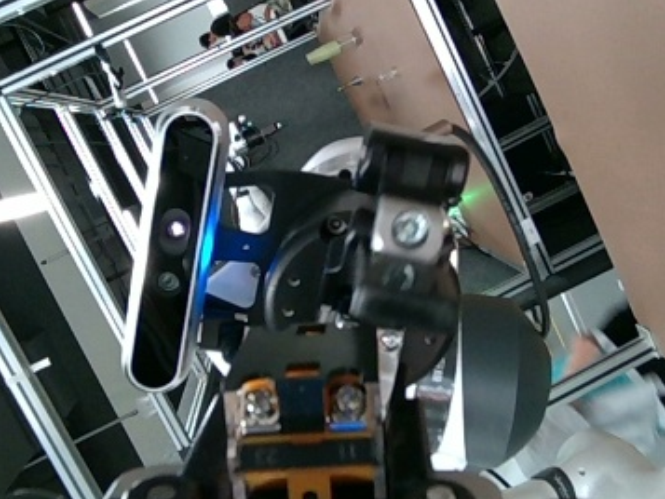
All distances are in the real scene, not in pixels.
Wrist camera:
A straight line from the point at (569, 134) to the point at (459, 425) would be 45.9 inches long.
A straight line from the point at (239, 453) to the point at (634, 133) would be 45.0 inches long.
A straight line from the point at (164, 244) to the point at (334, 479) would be 5.7 inches long.
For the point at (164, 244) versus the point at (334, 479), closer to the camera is the point at (334, 479).
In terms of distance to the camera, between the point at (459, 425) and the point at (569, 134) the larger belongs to the point at (569, 134).
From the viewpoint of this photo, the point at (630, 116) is 43.9 inches away.
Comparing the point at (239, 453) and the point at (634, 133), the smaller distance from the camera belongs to the point at (239, 453).
